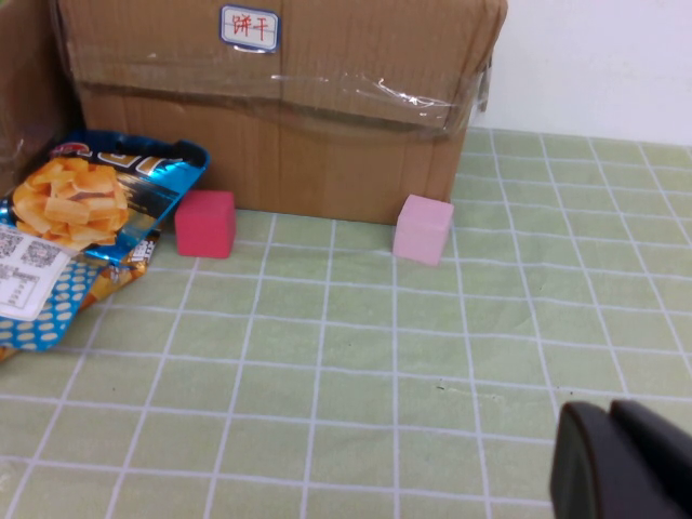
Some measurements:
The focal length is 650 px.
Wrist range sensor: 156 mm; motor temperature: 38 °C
Depth to the pink cube at pixel [422, 228], please. Use inches. Return JSON. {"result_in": 20.3}
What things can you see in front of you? I can see cardboard boxes, snack bags, a red block and a light pink block on a green surface.
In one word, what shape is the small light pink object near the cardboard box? Cube
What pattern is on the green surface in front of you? A grid of white lines
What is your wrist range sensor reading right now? My wrist range sensor reads 156 mm.
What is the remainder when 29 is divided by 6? The remainder is 5
